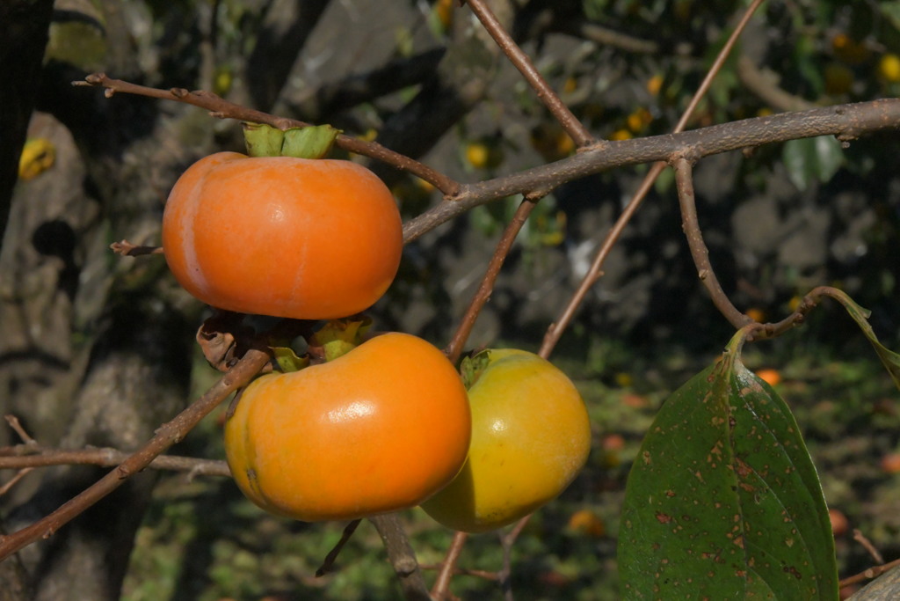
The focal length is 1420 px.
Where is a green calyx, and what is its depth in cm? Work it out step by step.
Pixel: (289, 141)
Edges: (244, 140), (334, 142)
Span in pixels = √((334 - 244)² + (142 - 140)²) = 90 px
Real span ≈ 2.8 cm
Distance from the camera = focal length · real span / span in pixels = 1420 · 2.8 / 90 = 44.2 cm
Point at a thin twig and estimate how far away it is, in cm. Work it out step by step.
Pixel: (269, 119)
Edges: (75, 81), (458, 184)
Span in pixels = √((458 - 75)² + (184 - 81)²) = 397 px
Real span ≈ 12.1 cm
Distance from the camera = focal length · real span / span in pixels = 1420 · 12.1 / 397 = 43.3 cm
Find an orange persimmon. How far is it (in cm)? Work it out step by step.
Pixel: (351, 432)
Edges: (228, 464), (466, 401)
Span in pixels = √((466 - 228)² + (464 - 401)²) = 246 px
Real span ≈ 7.1 cm
Distance from the camera = focal length · real span / span in pixels = 1420 · 7.1 / 246 = 41.0 cm
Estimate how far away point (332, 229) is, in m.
0.412
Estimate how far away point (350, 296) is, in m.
0.419
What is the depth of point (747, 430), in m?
0.449
